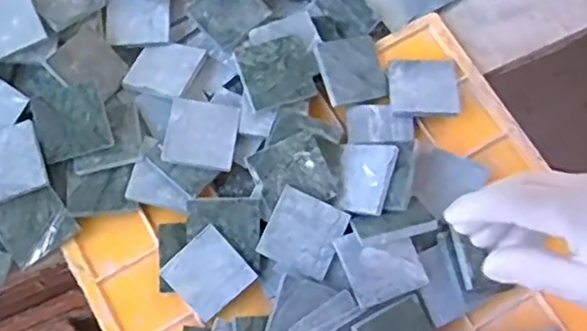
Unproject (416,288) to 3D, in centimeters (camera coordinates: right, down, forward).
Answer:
(7.9, 8.0, 42.9)

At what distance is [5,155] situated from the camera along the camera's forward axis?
46.5 centimetres

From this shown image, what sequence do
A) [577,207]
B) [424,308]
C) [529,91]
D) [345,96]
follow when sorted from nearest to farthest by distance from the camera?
[577,207] → [424,308] → [345,96] → [529,91]

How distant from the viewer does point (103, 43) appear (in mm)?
500

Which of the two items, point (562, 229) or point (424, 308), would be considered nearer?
point (562, 229)

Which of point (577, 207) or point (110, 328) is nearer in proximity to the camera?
point (577, 207)

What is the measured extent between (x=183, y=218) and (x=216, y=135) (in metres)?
0.062

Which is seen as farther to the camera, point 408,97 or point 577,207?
point 408,97

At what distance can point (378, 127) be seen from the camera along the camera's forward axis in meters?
0.484

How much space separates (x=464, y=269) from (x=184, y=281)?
18.5 centimetres

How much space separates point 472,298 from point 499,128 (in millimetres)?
131

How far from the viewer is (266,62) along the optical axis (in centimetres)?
48.0

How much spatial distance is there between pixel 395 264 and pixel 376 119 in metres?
0.111

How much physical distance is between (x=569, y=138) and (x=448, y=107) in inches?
25.66

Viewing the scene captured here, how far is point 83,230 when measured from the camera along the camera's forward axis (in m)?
0.470

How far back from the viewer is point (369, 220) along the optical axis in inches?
17.21

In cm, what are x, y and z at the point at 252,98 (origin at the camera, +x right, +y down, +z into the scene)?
(-2.9, -4.7, 47.3)

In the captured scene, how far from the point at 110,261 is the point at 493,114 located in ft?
0.978

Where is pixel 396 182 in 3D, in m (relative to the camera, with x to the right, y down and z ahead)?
(0.067, 0.012, 0.439)

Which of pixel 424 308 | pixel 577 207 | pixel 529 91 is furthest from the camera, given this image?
pixel 529 91

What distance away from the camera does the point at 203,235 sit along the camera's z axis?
0.441 m

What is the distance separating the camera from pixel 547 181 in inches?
13.82

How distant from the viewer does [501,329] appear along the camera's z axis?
17.40 inches
